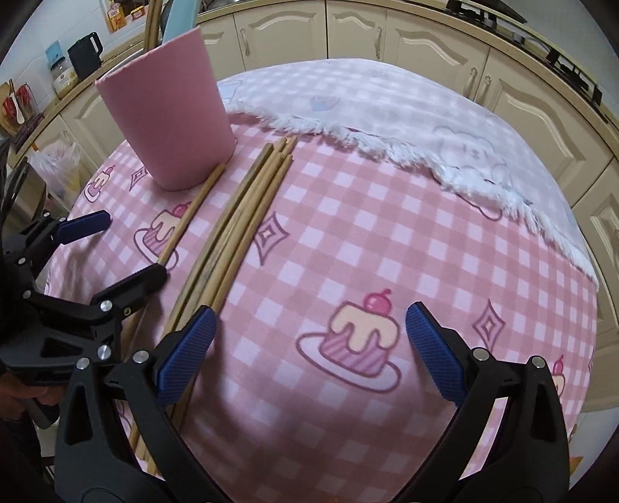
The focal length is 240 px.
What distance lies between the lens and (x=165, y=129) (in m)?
0.118

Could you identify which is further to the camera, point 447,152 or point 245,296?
point 447,152

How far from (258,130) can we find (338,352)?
18.2 cm

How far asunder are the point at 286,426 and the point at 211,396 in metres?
0.042

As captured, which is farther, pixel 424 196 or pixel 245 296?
pixel 424 196

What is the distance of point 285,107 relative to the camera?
0.199 meters

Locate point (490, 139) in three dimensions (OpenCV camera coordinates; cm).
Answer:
(17.7, -9.8, 17.3)

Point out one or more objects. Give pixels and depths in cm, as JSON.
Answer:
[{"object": "white fringed cloth", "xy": [406, 119], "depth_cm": 18.4}, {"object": "cup", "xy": [170, 116], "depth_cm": 11.3}]

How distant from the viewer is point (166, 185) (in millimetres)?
159

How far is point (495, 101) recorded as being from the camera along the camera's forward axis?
409 millimetres

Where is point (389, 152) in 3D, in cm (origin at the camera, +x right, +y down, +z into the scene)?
(5.7, -6.3, 16.2)

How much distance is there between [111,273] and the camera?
0.133m

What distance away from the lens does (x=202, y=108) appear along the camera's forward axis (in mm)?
129

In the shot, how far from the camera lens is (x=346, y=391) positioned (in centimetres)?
9.6

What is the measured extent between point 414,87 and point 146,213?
0.991 feet

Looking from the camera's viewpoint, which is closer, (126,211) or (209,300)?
(209,300)

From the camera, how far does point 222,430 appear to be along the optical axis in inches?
3.41

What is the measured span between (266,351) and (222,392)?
0.112 feet
